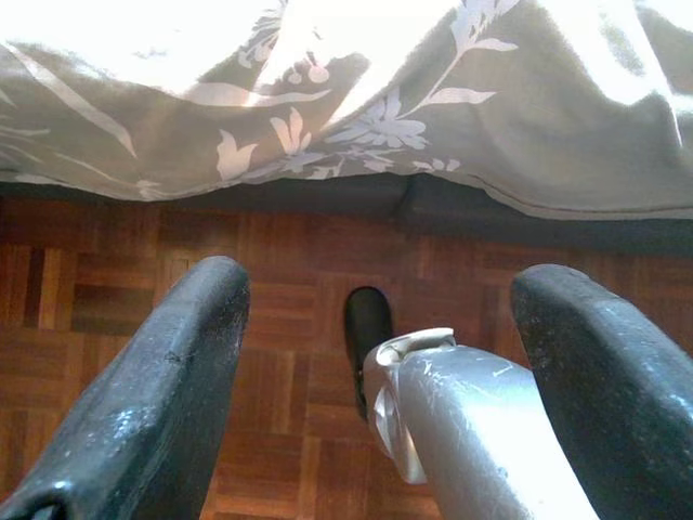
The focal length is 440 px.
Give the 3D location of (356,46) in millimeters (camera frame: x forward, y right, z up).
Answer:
(261, 7, 126)

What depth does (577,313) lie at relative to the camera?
77 millimetres

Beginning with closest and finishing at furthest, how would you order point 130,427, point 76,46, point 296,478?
point 130,427, point 76,46, point 296,478

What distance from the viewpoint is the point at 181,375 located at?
0.062 meters

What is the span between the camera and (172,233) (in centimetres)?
71.3

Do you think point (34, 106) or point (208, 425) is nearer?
point (208, 425)

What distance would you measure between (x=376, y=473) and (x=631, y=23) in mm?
669

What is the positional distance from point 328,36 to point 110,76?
0.141 meters

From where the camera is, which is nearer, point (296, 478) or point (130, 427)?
point (130, 427)

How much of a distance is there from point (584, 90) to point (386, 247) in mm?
459

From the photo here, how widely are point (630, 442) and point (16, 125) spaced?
39.6 cm

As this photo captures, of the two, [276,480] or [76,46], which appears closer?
[76,46]

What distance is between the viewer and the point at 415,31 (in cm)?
25.5

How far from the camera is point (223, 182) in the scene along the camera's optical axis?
0.369 m

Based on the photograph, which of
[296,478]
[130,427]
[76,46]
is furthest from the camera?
[296,478]

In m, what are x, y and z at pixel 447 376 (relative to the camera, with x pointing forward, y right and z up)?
(0.244, 0.057, -0.067)

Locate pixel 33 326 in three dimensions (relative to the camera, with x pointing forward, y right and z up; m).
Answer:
(0.713, -0.511, -0.114)

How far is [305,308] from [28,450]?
1.653 ft

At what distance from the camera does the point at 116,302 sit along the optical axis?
71.1cm

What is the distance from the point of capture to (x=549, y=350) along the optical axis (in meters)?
0.087

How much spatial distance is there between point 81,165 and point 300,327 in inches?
16.71

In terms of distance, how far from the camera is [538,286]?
9.2cm

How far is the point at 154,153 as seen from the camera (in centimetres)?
32.9
